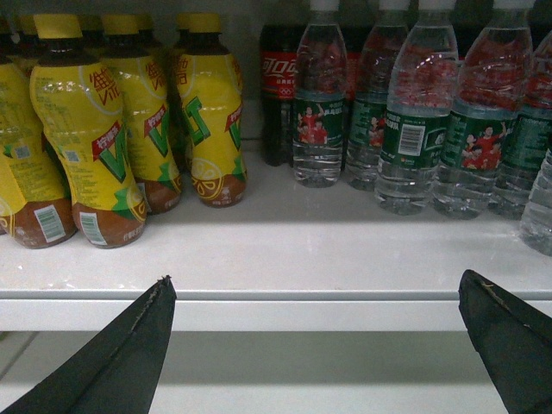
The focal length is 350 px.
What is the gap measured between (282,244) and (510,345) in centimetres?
27.8

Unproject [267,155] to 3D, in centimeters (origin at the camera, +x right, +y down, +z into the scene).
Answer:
(-2.5, -9.1, 51.8)

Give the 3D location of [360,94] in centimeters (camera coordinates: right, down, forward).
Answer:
(9.0, -14.3, 40.4)

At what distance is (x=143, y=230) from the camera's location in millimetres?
371

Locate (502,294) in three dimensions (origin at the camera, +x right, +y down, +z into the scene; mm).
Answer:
(54, 20, 86)

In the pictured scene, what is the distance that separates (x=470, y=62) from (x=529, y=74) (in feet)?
0.177

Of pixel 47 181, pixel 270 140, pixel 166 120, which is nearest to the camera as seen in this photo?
pixel 47 181

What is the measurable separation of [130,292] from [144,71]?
208mm

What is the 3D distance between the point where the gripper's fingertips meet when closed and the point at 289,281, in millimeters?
210

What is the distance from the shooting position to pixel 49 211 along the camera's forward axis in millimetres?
327

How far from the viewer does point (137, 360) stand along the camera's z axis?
77mm

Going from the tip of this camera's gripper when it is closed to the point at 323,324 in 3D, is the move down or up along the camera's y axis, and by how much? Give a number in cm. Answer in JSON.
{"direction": "down", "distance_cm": 7.0}

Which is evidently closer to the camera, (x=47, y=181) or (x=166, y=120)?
(x=47, y=181)

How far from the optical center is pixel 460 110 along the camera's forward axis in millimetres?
343

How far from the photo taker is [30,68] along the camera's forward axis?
0.935ft

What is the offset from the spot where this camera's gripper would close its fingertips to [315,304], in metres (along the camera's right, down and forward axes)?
(0.017, 0.051, 0.189)

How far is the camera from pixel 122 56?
31.9 cm

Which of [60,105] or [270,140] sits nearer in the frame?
[60,105]

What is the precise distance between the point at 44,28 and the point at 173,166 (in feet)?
0.561

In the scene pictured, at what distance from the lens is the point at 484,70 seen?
0.319 metres

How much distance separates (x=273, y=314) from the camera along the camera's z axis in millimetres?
290

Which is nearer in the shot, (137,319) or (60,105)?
(137,319)

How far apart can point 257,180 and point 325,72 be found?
0.168 meters

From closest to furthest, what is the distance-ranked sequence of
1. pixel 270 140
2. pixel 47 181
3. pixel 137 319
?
pixel 137 319 → pixel 47 181 → pixel 270 140

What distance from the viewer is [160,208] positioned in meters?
0.396

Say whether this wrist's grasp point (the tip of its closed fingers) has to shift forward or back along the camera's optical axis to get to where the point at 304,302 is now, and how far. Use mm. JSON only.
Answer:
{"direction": "forward", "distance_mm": 189}
